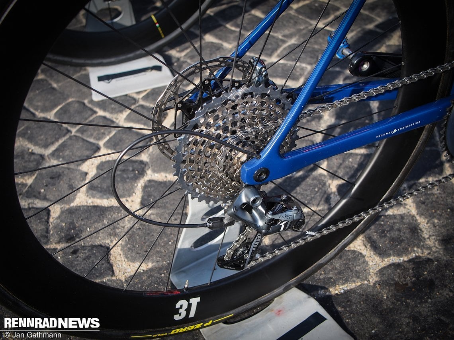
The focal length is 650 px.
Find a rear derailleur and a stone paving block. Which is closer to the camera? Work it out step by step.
Rear derailleur: pixel (257, 223), depth ≈ 78.8 cm
Stone paving block: pixel (87, 224), depth ≈ 104.0 cm
Comparison: 78.8 < 104.0
Answer: rear derailleur
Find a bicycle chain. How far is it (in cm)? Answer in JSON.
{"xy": [239, 241], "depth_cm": 84.3}
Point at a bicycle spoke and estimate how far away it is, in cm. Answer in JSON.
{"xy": [86, 159], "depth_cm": 76.0}
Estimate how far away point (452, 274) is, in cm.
96.0
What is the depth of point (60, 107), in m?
1.268
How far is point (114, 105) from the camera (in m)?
1.262
